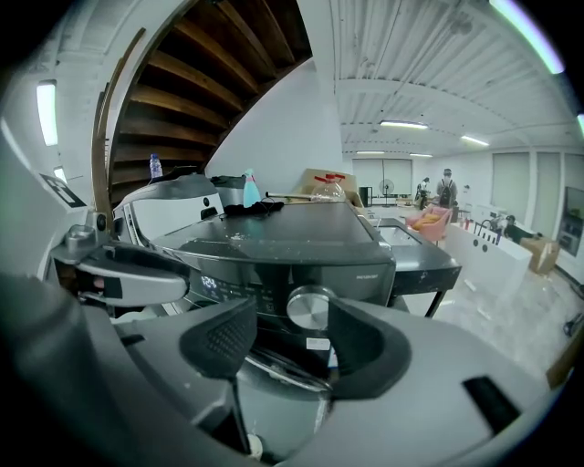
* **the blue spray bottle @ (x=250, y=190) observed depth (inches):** 22.9
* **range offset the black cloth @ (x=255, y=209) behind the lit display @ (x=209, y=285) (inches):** 12.5
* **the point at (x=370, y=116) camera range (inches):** 95.6
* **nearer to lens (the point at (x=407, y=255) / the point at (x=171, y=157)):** point at (x=407, y=255)
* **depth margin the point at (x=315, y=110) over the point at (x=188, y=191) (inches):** 25.0
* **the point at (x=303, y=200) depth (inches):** 40.0
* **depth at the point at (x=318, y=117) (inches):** 49.3
